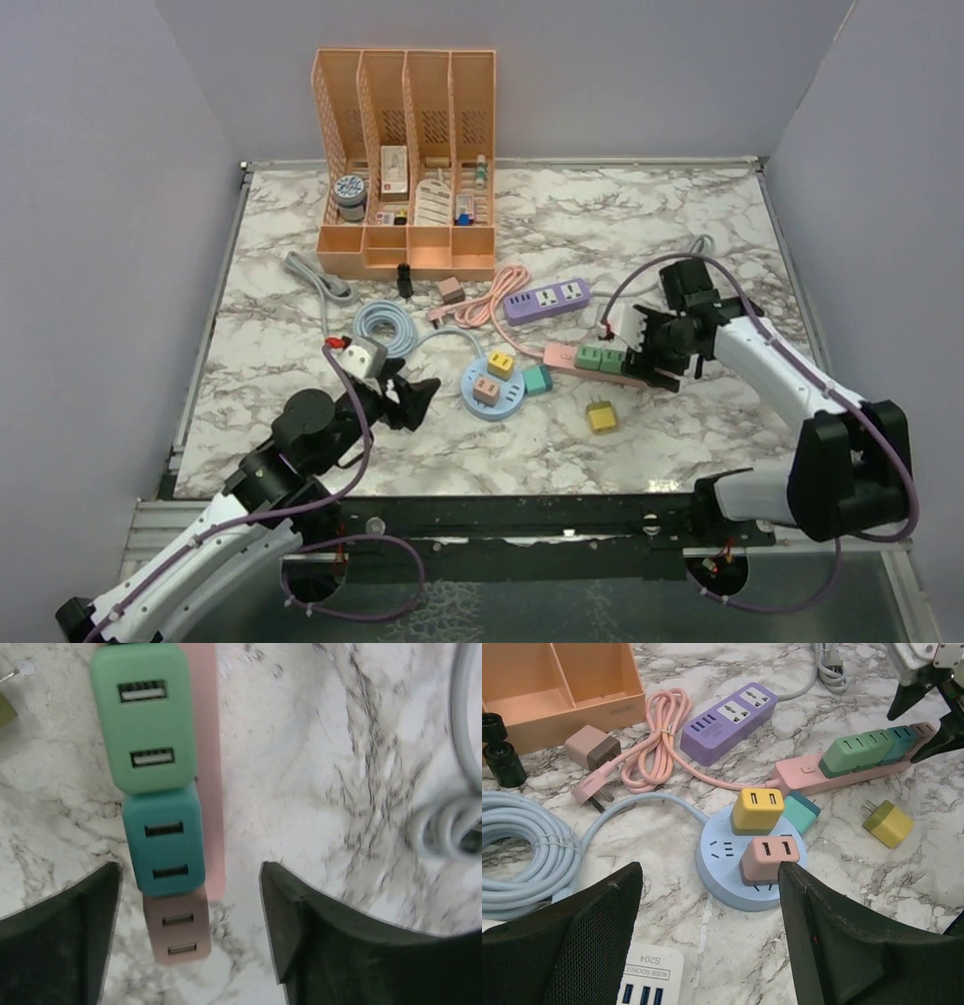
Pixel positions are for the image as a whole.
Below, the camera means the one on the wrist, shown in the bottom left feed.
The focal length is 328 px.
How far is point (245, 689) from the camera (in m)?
0.160
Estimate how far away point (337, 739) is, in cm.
18.3
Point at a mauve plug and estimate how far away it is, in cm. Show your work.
Position in the image: (178, 933)
Edges: (148, 932), (208, 920)
Apparent size = sqrt((208 - 148)^2 + (932 - 920)^2) = 61 px
True size ≈ 2.4 cm
Distance = focal length * true size / apparent size = 328 * 2.4 / 61 = 12.9 cm
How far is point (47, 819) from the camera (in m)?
0.176
